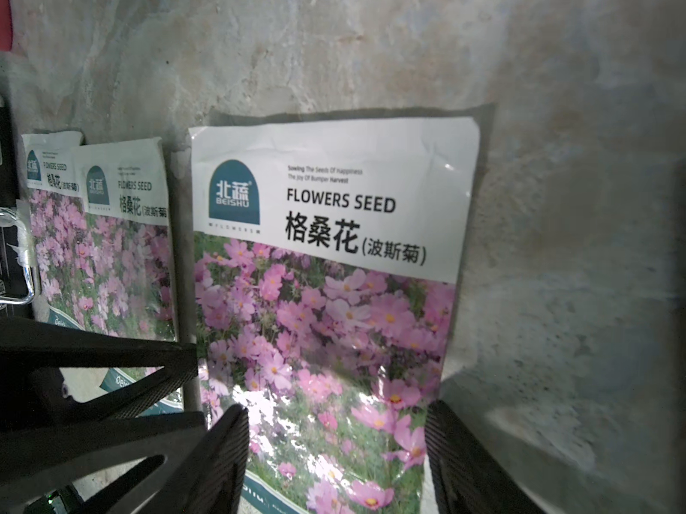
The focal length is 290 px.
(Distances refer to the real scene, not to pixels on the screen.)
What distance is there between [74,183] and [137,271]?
3.64 inches

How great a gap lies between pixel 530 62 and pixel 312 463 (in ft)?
0.486

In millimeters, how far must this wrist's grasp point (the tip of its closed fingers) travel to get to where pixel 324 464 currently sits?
39

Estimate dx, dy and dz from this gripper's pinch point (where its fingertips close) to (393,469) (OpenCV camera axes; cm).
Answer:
(2.2, 2.2, 1.0)

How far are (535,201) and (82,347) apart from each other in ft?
0.555

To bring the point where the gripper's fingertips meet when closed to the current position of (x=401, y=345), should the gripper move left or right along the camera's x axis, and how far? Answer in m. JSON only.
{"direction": "right", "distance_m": 0.023}

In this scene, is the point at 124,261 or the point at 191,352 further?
the point at 124,261

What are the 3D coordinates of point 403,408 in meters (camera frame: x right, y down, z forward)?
(0.021, 0.049, 0.101)

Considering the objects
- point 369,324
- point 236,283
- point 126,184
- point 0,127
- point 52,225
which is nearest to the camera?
point 369,324

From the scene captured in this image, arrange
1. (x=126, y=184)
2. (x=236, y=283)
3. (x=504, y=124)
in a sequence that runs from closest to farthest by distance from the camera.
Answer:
(x=504, y=124), (x=236, y=283), (x=126, y=184)

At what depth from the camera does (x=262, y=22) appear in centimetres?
10.7

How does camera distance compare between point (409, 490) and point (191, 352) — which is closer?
point (409, 490)

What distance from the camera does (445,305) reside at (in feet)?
0.294

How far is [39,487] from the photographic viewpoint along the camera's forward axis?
0.079 metres

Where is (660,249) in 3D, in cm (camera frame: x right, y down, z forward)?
(6.9, -0.2, 6.6)

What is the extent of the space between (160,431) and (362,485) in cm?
7.7

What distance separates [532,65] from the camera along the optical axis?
72mm

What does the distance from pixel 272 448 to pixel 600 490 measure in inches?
4.56

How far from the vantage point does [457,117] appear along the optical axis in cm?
8.1

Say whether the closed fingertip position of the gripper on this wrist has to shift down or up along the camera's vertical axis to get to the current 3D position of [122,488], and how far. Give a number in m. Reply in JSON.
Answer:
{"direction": "down", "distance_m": 0.029}

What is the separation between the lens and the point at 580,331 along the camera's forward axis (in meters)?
0.075

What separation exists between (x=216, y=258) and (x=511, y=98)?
12.2 centimetres

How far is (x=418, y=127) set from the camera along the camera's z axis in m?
0.086

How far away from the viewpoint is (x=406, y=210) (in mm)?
91

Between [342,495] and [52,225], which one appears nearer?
[342,495]

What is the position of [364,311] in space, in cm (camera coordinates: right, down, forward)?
(0.7, 1.8, 10.2)

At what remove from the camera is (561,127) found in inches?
2.79
